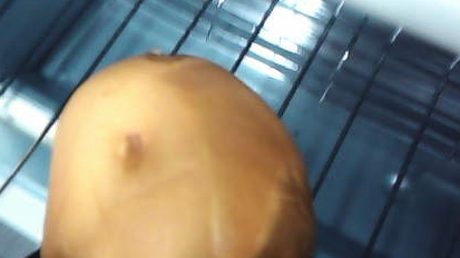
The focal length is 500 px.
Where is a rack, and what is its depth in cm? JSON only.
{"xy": [393, 188], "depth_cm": 25.0}
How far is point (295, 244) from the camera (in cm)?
9.6
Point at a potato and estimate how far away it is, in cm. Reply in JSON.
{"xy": [174, 234], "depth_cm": 8.3}
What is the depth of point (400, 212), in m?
0.250
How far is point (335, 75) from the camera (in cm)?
26.9
